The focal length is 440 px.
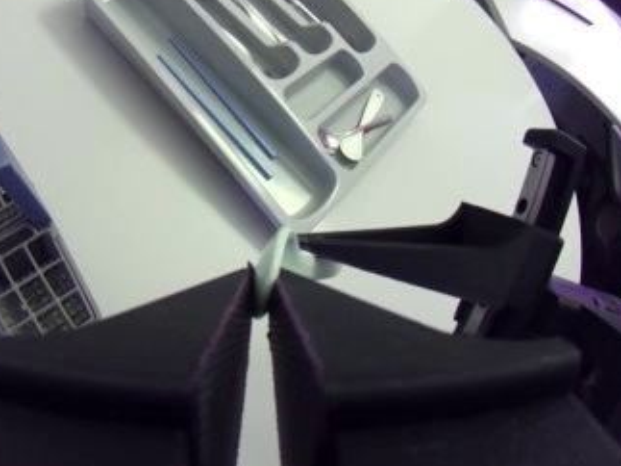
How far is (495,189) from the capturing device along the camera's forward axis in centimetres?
58.6

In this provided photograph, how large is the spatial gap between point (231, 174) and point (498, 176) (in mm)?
416

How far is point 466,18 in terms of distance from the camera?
71.9cm

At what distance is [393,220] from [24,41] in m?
0.449

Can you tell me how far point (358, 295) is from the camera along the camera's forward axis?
437mm

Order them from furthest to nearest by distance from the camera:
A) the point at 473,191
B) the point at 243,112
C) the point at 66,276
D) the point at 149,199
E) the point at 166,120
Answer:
the point at 473,191, the point at 243,112, the point at 166,120, the point at 149,199, the point at 66,276

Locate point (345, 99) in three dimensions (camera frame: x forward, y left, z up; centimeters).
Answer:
(45.3, -3.9, 14.2)

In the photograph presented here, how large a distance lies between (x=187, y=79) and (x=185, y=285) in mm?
214

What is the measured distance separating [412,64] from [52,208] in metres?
0.509

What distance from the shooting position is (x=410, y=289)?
0.468 metres

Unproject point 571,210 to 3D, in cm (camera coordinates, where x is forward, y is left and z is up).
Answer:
(66.9, -46.0, 2.0)

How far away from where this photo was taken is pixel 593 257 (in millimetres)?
975

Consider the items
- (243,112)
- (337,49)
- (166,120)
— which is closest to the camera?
(166,120)

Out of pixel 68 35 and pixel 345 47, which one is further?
pixel 345 47

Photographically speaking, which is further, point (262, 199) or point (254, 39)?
point (254, 39)

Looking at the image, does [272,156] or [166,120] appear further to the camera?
[272,156]

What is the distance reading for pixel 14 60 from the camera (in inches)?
13.35

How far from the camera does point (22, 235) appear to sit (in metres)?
0.209

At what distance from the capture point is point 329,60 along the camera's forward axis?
0.478 m

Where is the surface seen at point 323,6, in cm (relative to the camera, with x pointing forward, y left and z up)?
(51.4, -2.3, 29.2)

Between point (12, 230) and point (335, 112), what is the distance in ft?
1.114

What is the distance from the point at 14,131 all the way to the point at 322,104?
0.329 metres

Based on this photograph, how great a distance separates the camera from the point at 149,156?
0.381 metres
